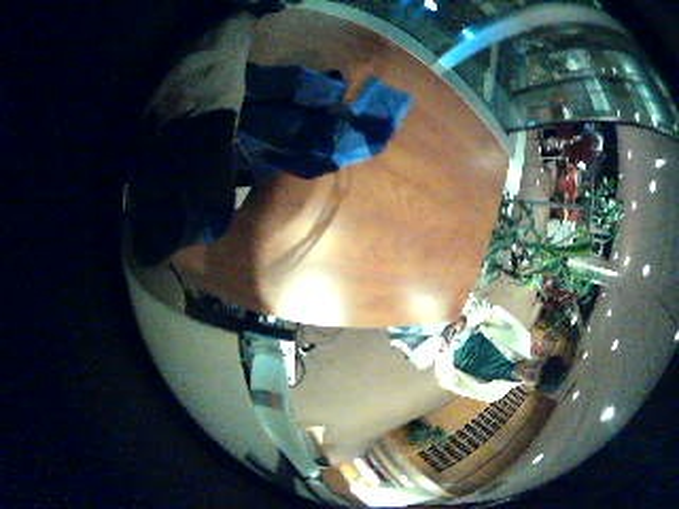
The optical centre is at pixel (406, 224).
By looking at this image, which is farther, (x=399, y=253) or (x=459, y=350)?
(x=459, y=350)

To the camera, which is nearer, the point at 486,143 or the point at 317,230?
the point at 317,230

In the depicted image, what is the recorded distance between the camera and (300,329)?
2.854ft

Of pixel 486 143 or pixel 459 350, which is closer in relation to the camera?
pixel 486 143

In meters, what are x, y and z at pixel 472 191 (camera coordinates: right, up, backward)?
(0.174, 0.086, -0.404)

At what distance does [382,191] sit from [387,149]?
0.258 feet

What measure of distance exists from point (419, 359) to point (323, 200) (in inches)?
33.45

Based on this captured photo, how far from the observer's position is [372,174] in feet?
0.874

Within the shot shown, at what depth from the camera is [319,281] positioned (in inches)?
9.61

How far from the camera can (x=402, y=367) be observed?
1441 mm

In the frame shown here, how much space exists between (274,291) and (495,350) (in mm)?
969

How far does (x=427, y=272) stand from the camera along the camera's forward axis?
1.194 ft

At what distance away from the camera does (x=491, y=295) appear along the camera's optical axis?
2375 millimetres

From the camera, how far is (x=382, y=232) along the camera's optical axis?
293 millimetres

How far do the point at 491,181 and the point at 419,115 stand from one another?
0.295 meters

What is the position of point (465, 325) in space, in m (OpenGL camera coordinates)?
(0.271, -0.471, -0.635)

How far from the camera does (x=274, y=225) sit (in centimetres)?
19.9

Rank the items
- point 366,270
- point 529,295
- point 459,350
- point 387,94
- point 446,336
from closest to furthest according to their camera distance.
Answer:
point 387,94 < point 366,270 < point 446,336 < point 459,350 < point 529,295

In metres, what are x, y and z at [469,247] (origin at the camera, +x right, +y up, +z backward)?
(0.179, -0.066, -0.434)

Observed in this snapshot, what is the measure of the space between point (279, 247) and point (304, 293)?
0.092 meters

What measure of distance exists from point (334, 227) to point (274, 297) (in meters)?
0.166

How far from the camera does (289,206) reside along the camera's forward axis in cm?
20.7

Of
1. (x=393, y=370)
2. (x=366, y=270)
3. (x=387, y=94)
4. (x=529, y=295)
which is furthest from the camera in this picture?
(x=529, y=295)
